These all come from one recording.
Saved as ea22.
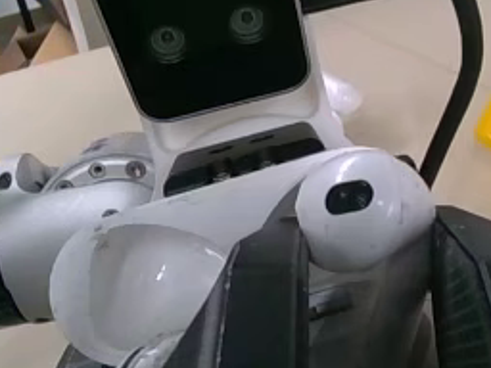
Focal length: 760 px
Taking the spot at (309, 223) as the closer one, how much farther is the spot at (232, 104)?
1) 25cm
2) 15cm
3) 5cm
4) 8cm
4

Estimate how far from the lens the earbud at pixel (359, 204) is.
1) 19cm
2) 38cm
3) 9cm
3

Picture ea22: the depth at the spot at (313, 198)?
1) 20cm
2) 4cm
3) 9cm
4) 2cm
3

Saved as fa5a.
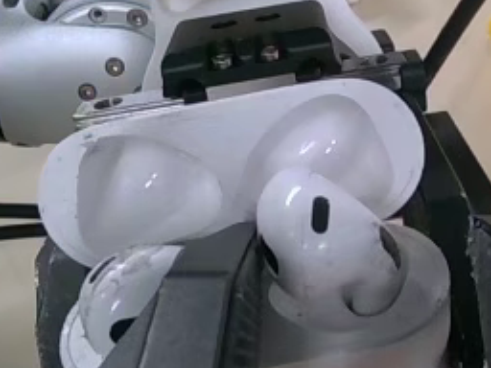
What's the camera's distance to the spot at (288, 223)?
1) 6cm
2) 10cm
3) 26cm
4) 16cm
2

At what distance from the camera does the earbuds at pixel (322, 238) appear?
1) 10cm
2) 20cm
1

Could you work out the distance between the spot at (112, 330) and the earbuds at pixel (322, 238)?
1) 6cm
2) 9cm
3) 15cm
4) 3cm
4

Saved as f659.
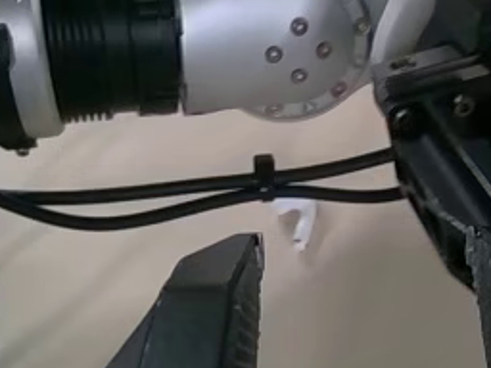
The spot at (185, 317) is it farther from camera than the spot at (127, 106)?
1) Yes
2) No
2

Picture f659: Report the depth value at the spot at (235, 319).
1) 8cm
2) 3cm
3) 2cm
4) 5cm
1

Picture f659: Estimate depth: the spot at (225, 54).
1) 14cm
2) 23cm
2

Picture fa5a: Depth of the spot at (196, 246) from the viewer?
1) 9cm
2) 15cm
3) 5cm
1

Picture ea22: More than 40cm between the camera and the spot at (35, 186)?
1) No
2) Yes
1

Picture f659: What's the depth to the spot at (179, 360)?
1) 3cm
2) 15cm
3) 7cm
3

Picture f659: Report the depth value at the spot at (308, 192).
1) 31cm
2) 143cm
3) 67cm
1

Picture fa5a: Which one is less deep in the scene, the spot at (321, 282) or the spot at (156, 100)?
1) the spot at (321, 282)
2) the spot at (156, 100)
1

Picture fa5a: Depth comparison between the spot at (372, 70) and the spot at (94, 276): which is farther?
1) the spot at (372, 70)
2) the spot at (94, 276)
1

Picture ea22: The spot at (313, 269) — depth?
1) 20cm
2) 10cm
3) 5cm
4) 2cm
2

